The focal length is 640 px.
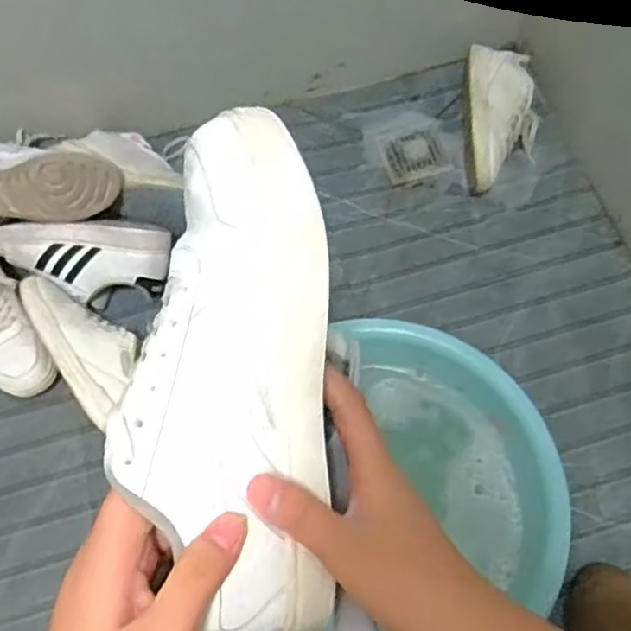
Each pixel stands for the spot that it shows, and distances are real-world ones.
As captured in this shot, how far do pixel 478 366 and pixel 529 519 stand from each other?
166mm

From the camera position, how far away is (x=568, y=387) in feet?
2.66

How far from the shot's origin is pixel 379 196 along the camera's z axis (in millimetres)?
953

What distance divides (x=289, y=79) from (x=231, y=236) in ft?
2.50

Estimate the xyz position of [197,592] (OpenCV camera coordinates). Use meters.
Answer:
(-0.047, 0.111, 0.257)

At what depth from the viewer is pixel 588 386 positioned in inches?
31.94

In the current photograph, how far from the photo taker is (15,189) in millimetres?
843

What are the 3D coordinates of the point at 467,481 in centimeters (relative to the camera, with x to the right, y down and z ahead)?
(16.8, 18.3, 71.2)

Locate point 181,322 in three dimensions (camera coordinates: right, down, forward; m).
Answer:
(-0.059, 0.003, 0.282)

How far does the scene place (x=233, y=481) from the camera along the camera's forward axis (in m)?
0.28

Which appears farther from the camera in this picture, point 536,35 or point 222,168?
point 536,35

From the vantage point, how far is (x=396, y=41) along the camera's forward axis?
988mm

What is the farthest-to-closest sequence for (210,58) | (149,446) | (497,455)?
(210,58) > (497,455) > (149,446)

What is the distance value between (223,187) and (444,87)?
31.95 inches

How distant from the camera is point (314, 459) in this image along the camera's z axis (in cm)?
30.6

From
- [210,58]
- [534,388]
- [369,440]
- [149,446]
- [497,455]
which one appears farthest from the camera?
[210,58]

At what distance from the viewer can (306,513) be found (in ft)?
0.94

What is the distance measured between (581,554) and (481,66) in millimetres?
668

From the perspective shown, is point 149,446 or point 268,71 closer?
point 149,446

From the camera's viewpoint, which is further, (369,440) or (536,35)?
(536,35)

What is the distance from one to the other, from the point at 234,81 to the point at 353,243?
308 millimetres

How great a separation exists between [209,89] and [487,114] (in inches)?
16.08

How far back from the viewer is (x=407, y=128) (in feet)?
3.27
